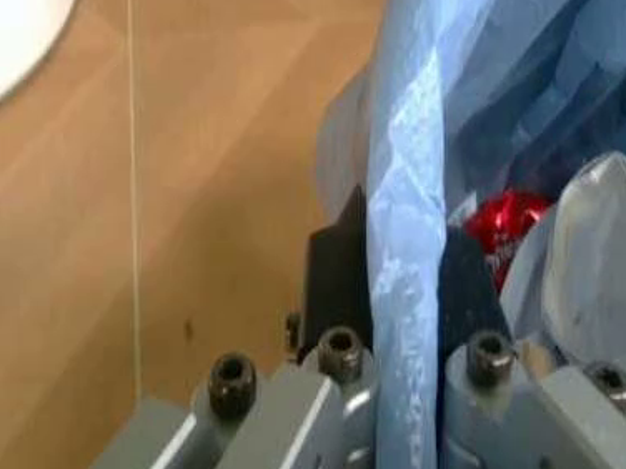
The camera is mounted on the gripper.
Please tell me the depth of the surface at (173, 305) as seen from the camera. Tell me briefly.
It's roughly 17.6 in from the lens.
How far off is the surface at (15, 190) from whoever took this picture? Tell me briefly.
I'd say 18.8 in.
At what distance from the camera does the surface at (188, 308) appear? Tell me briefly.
It's roughly 17.6 in from the lens.
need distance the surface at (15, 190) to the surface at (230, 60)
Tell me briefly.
About 8.4 in.
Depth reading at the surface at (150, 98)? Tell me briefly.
Around 20.6 in.
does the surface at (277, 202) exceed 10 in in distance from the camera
Yes.
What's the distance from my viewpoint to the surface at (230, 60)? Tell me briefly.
21.5 in or so.
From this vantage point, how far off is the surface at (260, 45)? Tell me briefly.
About 21.9 in.
